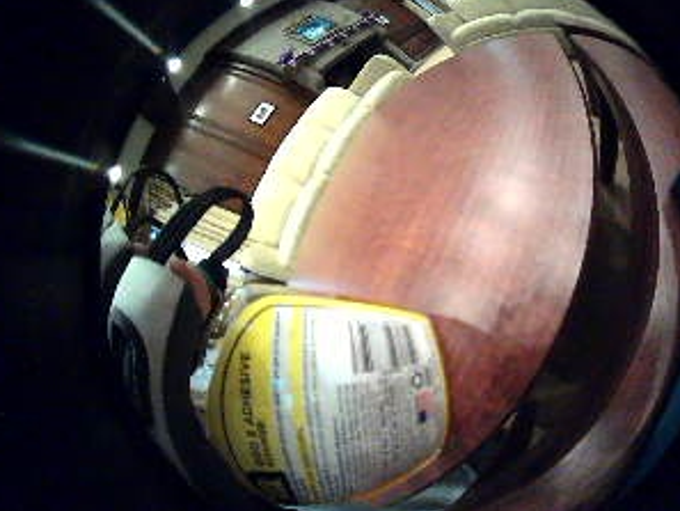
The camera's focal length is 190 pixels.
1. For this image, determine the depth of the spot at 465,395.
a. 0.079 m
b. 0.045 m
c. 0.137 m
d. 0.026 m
a
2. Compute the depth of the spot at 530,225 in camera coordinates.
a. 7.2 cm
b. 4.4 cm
a
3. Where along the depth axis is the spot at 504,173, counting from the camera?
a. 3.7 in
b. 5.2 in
a
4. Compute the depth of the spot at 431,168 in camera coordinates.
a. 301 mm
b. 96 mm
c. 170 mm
c
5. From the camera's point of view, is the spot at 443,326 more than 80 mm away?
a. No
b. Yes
b
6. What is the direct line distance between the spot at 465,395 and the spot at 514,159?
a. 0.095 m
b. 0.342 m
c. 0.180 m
c
